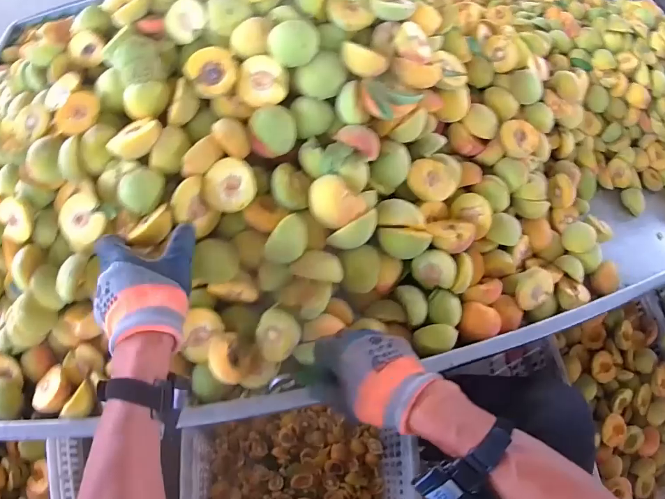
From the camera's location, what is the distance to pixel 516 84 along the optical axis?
0.650 metres

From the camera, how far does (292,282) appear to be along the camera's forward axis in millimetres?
529

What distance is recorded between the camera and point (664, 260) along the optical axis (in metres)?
0.683

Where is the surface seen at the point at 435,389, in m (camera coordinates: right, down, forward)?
(0.098, 0.131, 0.380)

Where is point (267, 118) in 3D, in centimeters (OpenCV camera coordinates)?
(-7.6, -15.5, 48.6)

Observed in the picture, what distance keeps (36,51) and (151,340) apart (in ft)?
1.642

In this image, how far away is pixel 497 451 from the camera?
1.090 ft

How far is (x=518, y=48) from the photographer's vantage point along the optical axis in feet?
2.059

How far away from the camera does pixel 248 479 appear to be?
2.266ft

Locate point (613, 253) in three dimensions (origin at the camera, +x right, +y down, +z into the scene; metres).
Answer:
(0.530, 0.010, 0.681)

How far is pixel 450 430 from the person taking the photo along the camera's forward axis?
1.173ft

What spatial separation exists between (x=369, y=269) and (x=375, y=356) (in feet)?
0.444

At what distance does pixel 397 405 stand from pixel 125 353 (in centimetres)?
25.4

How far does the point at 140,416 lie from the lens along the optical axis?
31.3cm

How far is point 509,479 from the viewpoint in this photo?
322 millimetres

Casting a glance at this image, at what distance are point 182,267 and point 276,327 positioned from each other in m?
0.144
